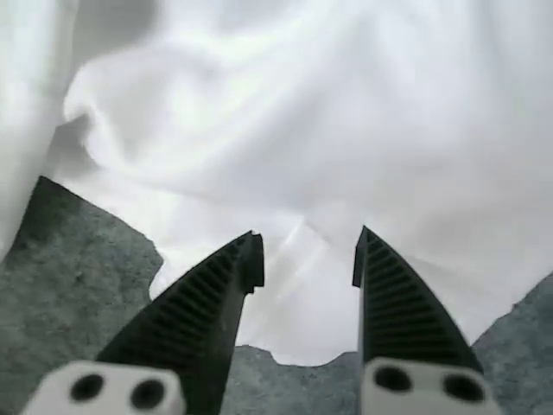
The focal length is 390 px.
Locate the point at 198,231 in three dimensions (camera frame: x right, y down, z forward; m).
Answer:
(-0.029, 0.012, 0.160)

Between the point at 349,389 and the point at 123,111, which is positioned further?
the point at 349,389

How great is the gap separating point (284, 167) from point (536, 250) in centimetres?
10.6

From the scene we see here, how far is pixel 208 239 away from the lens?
0.161m

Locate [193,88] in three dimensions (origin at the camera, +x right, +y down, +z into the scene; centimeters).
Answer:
(-2.7, -4.0, 14.0)

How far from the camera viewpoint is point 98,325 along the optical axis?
0.604 ft

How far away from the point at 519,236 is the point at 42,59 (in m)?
0.190

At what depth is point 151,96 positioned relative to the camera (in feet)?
0.465

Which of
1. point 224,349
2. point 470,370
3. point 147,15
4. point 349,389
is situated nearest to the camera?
point 470,370

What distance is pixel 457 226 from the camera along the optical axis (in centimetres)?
15.4

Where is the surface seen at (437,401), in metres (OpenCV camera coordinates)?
(0.029, 0.035, 0.069)

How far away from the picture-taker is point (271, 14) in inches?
5.12

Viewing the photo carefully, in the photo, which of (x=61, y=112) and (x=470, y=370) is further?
(x=61, y=112)

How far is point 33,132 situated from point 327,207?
116mm

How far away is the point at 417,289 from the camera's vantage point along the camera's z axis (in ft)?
0.325

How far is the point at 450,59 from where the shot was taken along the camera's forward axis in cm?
13.2

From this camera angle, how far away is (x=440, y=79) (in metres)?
0.135

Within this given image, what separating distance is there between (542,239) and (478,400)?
0.112 meters

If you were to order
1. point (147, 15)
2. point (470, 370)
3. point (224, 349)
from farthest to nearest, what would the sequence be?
point (147, 15), point (224, 349), point (470, 370)

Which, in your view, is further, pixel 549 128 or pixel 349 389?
pixel 349 389

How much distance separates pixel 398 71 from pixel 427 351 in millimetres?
93

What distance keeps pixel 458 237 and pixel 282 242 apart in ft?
0.229

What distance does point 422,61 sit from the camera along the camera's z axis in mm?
133
